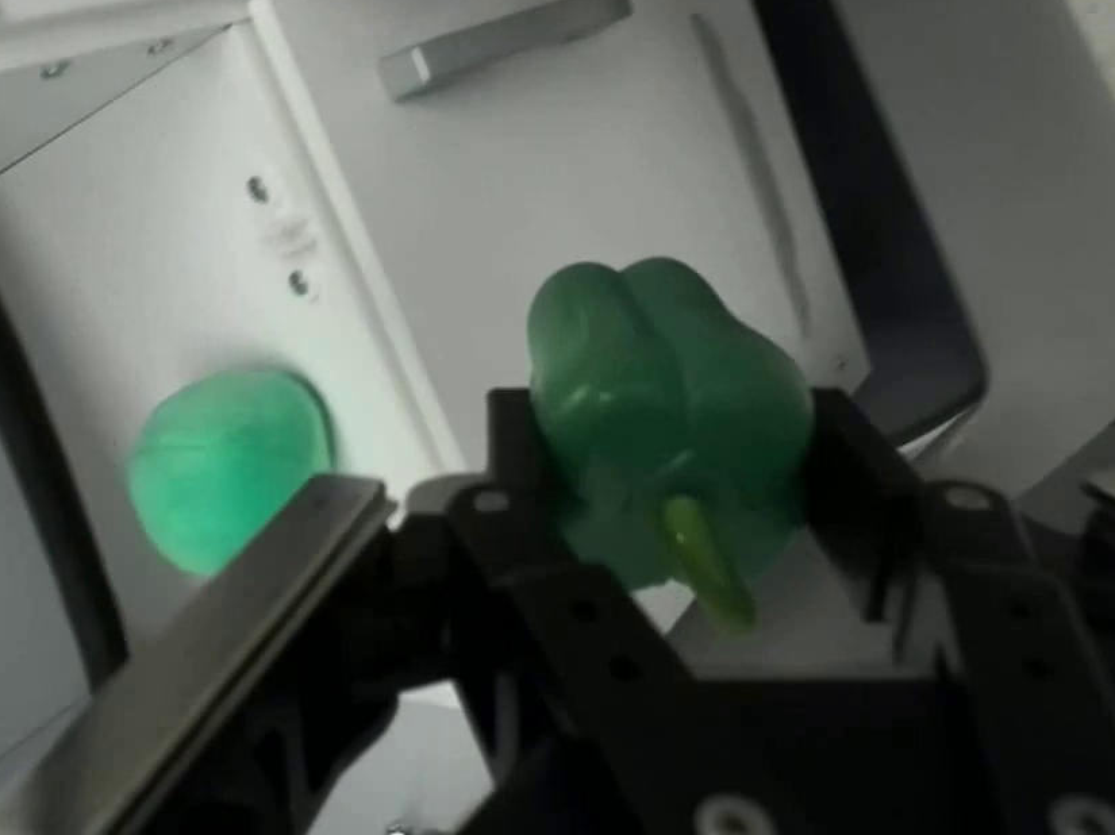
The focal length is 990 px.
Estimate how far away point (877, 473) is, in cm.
13.6
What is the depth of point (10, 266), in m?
0.42
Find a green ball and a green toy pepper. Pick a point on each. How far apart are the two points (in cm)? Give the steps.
Green ball: pixel (229, 451), depth ≈ 29.7 cm
Green toy pepper: pixel (673, 407), depth ≈ 14.8 cm
Offset in the image plane ≈ 11.0 cm
Depth offset = 29.7 - 14.8 = 14.9 cm
Straight-line distance = √(offset in the image plane² + depth offset²) = √(11.0² + 14.9²) = 18.5 cm
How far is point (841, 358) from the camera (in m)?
0.49
